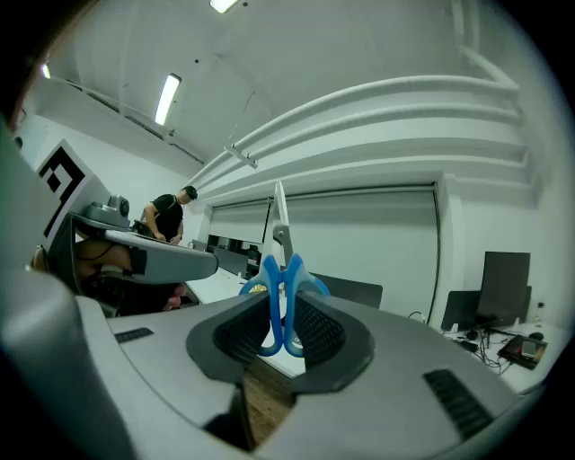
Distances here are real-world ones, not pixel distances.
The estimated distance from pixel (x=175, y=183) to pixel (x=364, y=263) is 4137 millimetres.
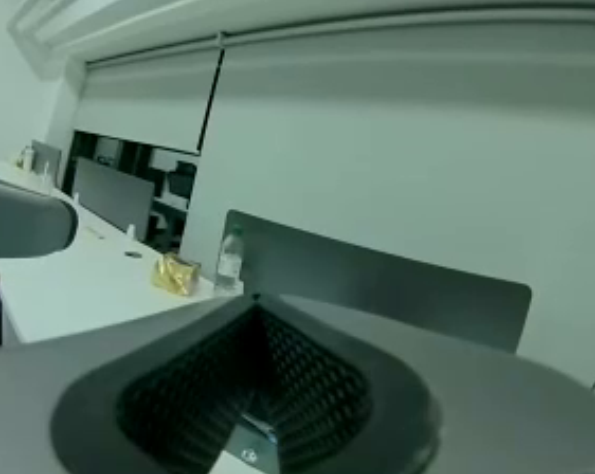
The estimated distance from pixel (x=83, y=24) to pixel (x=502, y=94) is 2766 millimetres.
